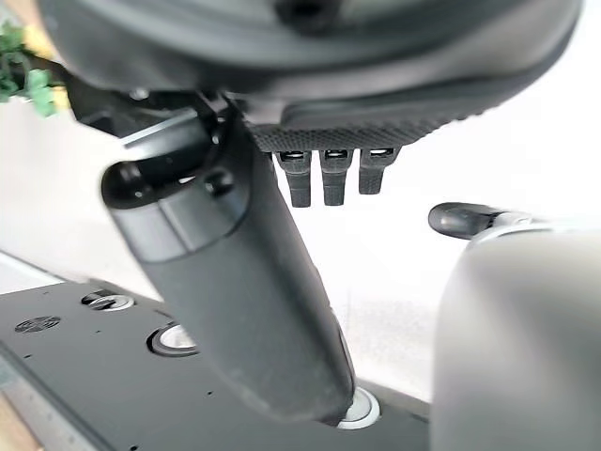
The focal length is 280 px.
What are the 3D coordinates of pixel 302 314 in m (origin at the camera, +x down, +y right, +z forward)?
(0.021, 0.001, 0.074)

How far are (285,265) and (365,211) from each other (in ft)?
1.85

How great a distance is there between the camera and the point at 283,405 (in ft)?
0.26

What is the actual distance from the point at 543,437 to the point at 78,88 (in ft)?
0.78

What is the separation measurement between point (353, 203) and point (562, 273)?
43.6 centimetres

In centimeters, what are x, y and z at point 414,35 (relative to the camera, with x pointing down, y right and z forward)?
(-3.3, 1.9, 4.7)

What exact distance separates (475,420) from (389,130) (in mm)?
192

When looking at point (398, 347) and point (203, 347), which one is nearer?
point (203, 347)

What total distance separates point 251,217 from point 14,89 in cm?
34.4

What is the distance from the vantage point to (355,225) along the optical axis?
62.2 centimetres

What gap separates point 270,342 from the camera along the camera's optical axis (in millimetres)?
70

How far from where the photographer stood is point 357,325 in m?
0.64

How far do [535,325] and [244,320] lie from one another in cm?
19.7

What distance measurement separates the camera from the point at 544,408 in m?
0.15

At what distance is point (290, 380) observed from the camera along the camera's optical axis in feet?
0.25

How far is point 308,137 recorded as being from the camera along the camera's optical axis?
0.08 meters

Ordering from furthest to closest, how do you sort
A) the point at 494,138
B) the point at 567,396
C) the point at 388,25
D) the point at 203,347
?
the point at 494,138, the point at 567,396, the point at 203,347, the point at 388,25

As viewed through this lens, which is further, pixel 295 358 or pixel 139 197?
pixel 295 358

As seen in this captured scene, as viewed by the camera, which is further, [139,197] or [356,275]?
[356,275]

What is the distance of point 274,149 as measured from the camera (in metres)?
0.09

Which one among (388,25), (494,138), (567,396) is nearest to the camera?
(388,25)

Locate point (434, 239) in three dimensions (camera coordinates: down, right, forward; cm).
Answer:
(1.1, 26.4, 55.1)

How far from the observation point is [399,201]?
577 mm
